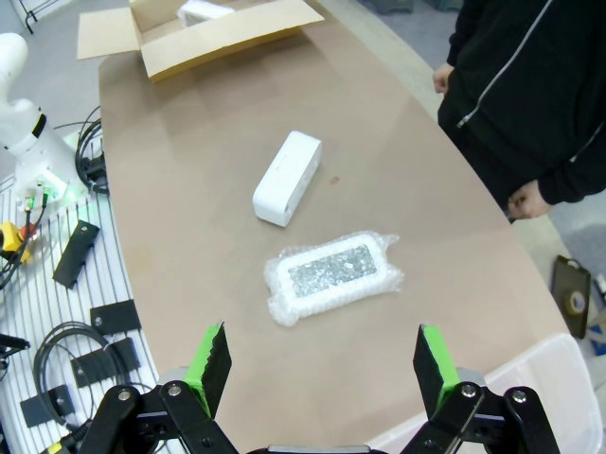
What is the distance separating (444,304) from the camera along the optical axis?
0.461m

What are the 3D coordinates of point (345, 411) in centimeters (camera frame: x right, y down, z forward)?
(5.4, 23.1, 40.4)

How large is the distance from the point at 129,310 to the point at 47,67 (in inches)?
107.01

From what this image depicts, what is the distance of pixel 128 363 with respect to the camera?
54.3cm

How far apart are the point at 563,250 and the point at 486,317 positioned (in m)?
1.492

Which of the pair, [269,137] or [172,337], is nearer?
[172,337]

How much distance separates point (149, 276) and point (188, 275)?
6.4 centimetres

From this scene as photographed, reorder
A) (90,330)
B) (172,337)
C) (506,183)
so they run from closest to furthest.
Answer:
(172,337)
(90,330)
(506,183)

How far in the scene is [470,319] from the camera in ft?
1.481

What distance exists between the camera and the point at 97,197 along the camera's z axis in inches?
27.31

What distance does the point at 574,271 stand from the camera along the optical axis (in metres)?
1.383

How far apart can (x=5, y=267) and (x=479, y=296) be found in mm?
965

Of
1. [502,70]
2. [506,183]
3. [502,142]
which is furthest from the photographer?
[506,183]

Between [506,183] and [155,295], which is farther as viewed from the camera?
[506,183]

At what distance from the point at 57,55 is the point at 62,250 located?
2.599 metres

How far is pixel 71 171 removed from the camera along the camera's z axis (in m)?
0.681

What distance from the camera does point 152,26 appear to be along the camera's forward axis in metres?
0.733

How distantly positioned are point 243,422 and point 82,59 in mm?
681

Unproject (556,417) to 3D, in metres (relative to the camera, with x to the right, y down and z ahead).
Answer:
(0.388, 0.281, 0.368)

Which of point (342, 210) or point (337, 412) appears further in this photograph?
point (342, 210)

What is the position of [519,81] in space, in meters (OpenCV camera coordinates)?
(0.385, -0.272, 0.486)

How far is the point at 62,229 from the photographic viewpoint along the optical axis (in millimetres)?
662

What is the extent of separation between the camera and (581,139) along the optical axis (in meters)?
0.453
